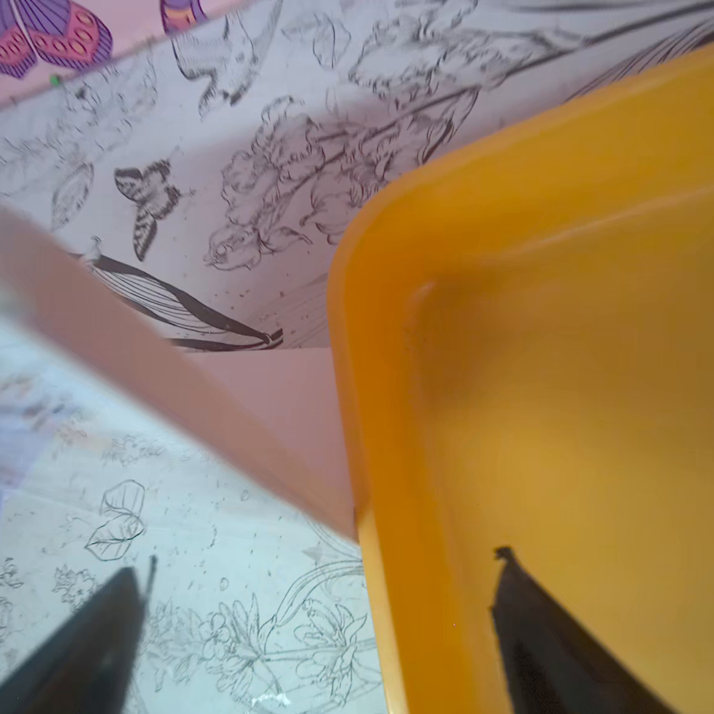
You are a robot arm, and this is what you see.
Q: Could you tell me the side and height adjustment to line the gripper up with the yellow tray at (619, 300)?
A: Jog 14.5 cm to the right and 2.3 cm up.
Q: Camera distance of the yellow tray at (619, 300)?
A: It's 19.7 cm away.
